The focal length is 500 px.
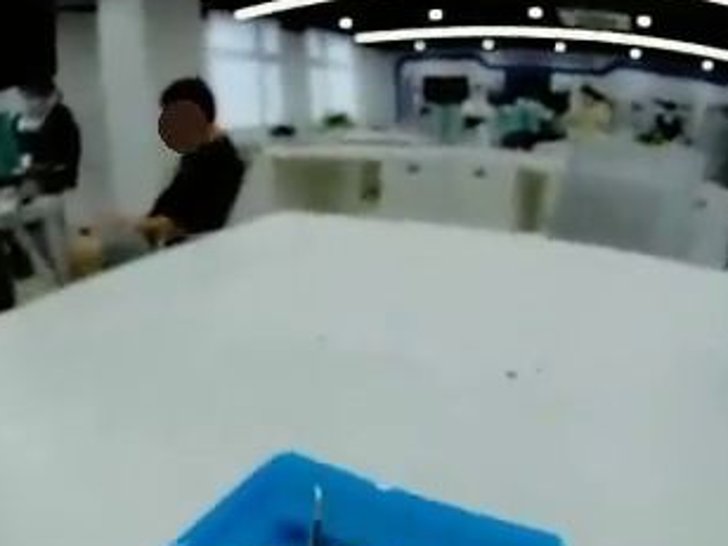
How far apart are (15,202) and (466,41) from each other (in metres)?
4.608

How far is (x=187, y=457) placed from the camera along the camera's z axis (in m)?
0.349

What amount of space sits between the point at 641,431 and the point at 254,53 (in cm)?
517.4

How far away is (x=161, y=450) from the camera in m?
0.355

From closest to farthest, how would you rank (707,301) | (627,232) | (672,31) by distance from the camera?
(707,301) < (627,232) < (672,31)

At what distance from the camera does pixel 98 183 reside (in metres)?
3.542

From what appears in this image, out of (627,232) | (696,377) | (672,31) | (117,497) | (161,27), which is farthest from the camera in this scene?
(672,31)

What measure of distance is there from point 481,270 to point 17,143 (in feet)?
4.911

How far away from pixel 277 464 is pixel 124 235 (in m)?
1.915

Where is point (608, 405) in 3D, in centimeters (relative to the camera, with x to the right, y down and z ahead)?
(23.1, 11.7, 41.6)

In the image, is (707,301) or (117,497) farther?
(707,301)

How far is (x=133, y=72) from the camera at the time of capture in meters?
3.056

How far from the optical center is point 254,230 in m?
1.043

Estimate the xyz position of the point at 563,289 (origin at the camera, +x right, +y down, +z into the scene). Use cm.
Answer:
(29.6, 2.1, 69.8)

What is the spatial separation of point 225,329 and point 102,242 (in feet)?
5.317

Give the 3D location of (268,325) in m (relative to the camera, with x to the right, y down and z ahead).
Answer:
(-0.113, 0.062, 0.584)

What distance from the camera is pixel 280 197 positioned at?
3.137m

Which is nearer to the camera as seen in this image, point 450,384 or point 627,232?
point 450,384

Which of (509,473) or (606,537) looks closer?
(606,537)

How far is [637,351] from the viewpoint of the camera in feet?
1.679

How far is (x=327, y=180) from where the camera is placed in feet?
11.381

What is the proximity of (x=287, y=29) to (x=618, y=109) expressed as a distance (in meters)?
3.529

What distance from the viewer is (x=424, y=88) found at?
475.0 centimetres
